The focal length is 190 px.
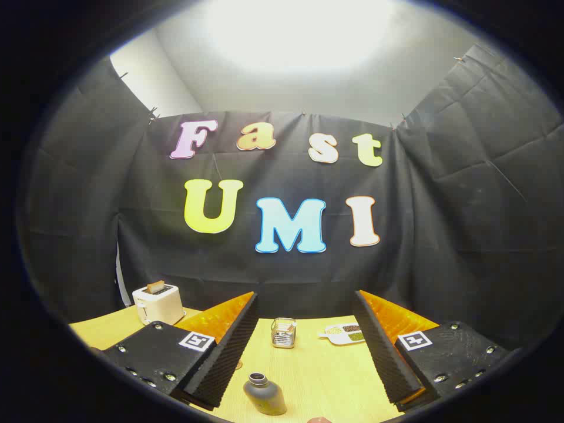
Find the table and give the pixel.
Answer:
[314, 376]

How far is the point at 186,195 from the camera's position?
3.258ft

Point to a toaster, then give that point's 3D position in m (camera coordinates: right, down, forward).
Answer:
(158,303), at (-0.461, 0.363, 0.509)

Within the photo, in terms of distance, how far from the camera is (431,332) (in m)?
0.05

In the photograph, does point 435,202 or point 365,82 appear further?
point 365,82

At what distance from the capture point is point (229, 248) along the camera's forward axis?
90.0 centimetres

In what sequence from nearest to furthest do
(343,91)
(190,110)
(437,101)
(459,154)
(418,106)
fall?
(459,154)
(437,101)
(418,106)
(343,91)
(190,110)

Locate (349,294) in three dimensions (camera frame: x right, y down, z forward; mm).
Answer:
(309, 454, 793)

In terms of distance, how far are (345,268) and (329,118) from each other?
3.432 ft

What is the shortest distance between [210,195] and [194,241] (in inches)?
11.12

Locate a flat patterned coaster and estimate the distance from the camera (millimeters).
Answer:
[345,333], 519 millimeters

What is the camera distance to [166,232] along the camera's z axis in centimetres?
94.1

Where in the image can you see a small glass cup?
(283,332)

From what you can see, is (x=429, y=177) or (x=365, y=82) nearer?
(x=429, y=177)

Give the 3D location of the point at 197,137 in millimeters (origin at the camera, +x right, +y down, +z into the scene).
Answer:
(-580, -564, 1119)

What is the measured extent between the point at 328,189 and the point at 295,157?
0.27m

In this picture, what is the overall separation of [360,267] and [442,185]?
0.59m

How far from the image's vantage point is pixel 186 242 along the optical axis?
922 millimetres

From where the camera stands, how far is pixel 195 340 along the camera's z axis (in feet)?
0.21

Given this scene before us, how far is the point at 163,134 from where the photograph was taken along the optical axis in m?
1.15

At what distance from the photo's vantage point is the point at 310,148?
103.0 cm
